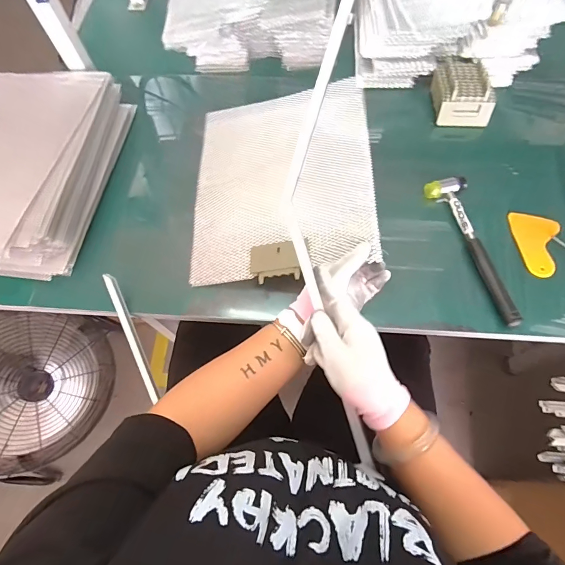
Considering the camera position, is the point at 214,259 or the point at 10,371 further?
the point at 10,371

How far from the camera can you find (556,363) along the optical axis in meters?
1.015

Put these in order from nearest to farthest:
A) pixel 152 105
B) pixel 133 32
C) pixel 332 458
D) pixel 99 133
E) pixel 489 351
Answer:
1. pixel 332 458
2. pixel 99 133
3. pixel 133 32
4. pixel 152 105
5. pixel 489 351

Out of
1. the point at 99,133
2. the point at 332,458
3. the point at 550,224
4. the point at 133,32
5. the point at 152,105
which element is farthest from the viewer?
the point at 152,105

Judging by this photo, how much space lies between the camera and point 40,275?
1.727 ft

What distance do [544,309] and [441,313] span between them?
497 mm

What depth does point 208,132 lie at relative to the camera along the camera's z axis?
2.051 ft

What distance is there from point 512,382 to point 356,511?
3.511 ft

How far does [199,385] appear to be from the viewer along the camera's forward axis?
409 mm

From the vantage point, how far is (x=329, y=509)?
0.300 m

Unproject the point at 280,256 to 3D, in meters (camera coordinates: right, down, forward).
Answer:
(-0.002, -0.036, 0.502)

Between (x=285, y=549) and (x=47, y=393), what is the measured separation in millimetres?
936

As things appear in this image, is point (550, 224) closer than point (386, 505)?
No

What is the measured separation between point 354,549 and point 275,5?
27.94 inches

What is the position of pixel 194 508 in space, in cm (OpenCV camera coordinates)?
(-6.4, 16.4, 26.2)

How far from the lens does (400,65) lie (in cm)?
64.3

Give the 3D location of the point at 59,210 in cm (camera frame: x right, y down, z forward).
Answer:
(-32.3, -10.3, 52.0)

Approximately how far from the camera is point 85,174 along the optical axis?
1.856ft

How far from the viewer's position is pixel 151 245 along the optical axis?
129.8 cm

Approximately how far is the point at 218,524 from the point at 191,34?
692 mm

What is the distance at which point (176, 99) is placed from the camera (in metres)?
1.037

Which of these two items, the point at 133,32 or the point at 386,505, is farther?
the point at 133,32

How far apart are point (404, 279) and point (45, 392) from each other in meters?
1.130
